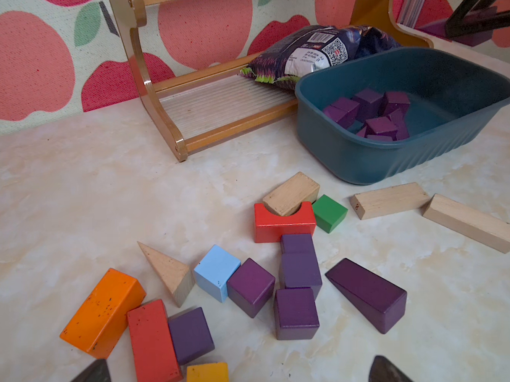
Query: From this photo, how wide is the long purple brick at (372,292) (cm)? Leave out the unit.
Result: 3.1
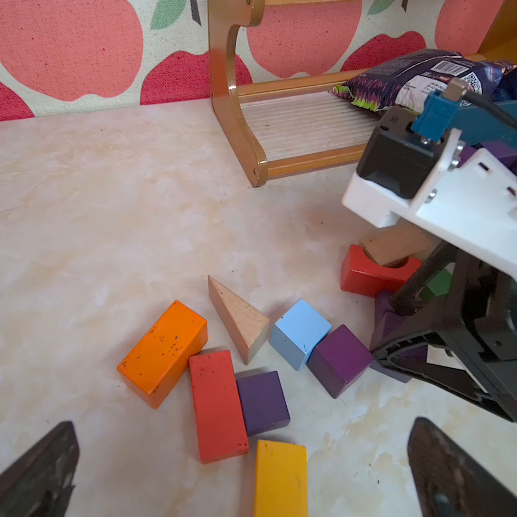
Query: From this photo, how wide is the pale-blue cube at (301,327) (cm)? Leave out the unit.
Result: 4.0
